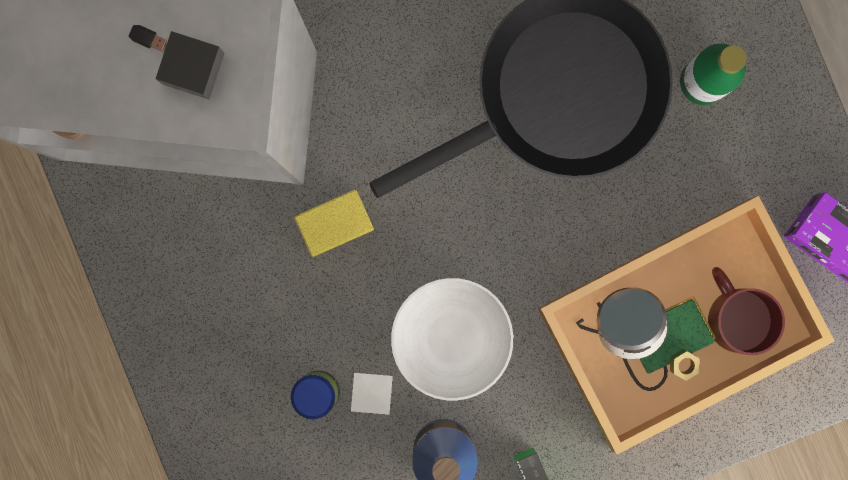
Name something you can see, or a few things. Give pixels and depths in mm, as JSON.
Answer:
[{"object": "pan", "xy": [564, 90], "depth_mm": 2368}, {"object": "plug", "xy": [146, 37], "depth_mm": 1813}]

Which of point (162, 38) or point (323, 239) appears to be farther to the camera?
point (323, 239)

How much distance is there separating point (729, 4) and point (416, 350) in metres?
0.590

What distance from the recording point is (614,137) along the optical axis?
236.7 cm

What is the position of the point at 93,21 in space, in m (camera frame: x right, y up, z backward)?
(-0.321, 0.212, -1.821)

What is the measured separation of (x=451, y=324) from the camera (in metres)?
2.360

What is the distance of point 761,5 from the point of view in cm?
237.5

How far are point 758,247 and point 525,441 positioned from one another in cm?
38.2

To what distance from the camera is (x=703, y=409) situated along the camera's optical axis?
7.499 feet

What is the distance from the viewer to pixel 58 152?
91.22 inches

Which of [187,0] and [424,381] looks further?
[424,381]

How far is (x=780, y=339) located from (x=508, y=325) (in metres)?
0.347

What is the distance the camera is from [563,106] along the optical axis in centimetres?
236.8

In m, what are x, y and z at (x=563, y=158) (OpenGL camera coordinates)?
(0.176, 0.103, -2.365)

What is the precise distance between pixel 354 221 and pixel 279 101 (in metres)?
0.453

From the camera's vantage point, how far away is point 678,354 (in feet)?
7.570

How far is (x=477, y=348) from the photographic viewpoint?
2358mm
